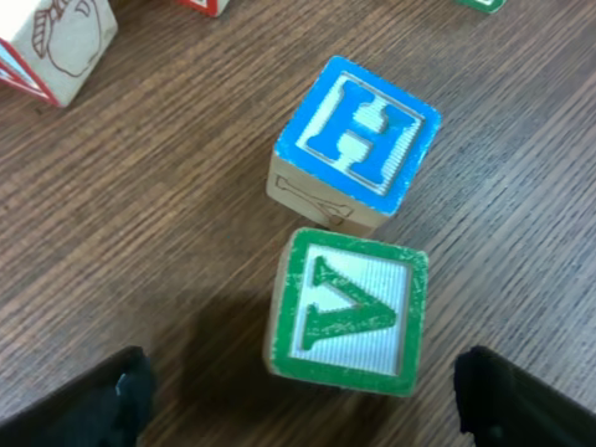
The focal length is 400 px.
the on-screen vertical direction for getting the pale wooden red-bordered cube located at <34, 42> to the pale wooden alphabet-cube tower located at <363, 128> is down
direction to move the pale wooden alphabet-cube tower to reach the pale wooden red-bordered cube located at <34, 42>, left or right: left
